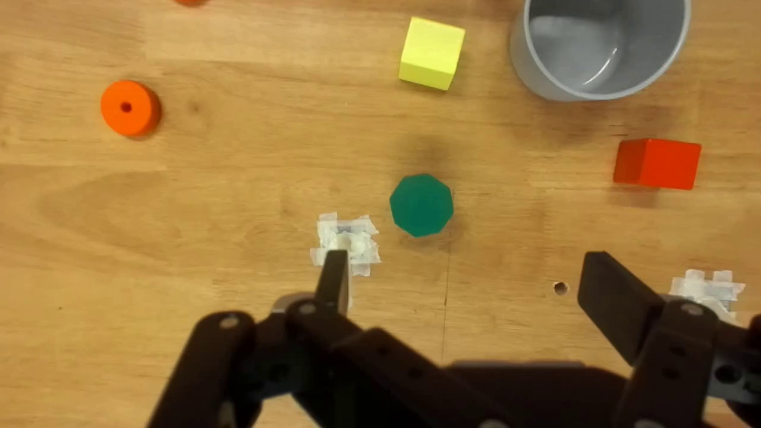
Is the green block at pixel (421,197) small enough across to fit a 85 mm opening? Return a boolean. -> True
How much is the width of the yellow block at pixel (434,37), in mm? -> Approximately 34 mm.
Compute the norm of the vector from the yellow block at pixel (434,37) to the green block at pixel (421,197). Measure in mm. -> Approximately 96 mm.
